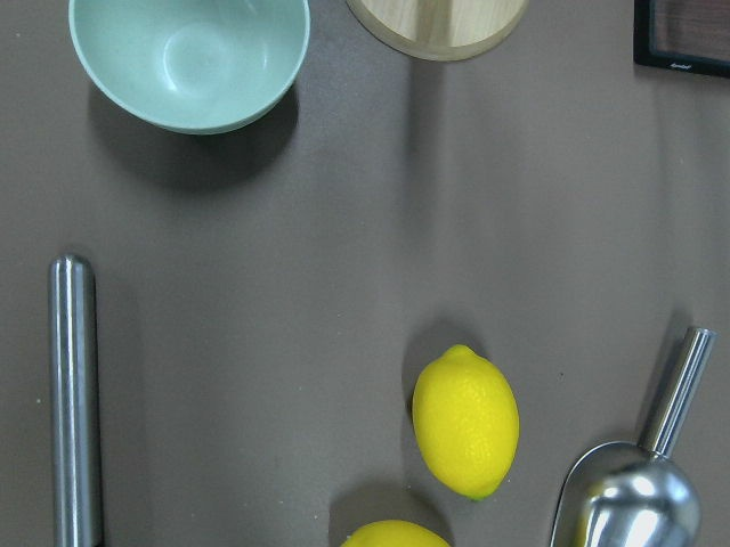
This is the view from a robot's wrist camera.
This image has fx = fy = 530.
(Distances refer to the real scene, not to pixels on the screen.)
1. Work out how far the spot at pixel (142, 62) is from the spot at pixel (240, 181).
About 9.7 cm, straight-line.
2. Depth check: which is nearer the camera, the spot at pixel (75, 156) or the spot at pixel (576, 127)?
The spot at pixel (75, 156), by the look of it.
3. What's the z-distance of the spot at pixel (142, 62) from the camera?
34.1 cm from the camera.
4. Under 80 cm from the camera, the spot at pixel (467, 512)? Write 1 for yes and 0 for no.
1
